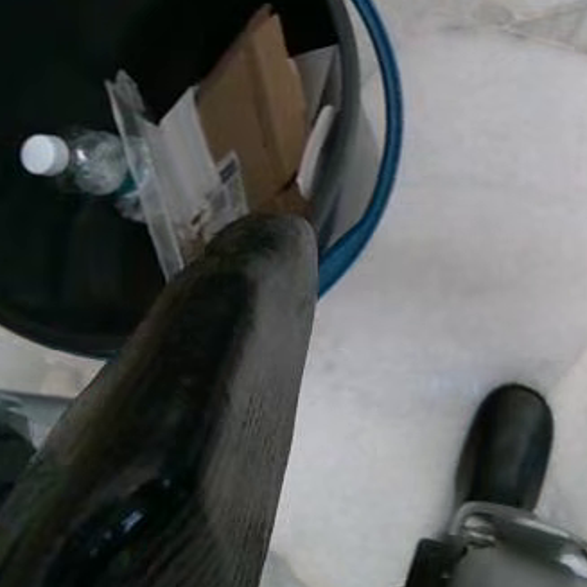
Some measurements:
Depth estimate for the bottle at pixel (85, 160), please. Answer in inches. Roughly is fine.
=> 21 inches
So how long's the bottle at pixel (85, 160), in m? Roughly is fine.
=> 0.08 meters
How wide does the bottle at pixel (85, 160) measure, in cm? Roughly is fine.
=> 4 centimeters
